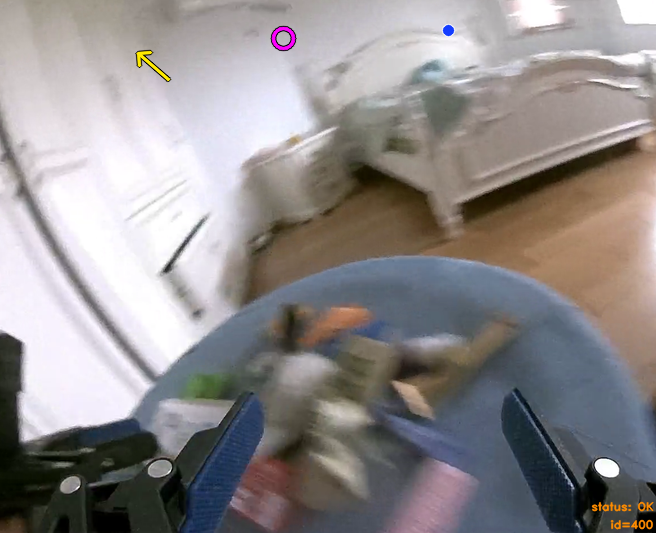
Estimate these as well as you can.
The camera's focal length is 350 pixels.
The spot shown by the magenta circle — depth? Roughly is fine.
That's 296 cm.
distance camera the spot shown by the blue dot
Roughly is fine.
It's roughly 303 cm from the lens.
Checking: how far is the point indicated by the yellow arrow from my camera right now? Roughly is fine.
Depth: 176 cm.
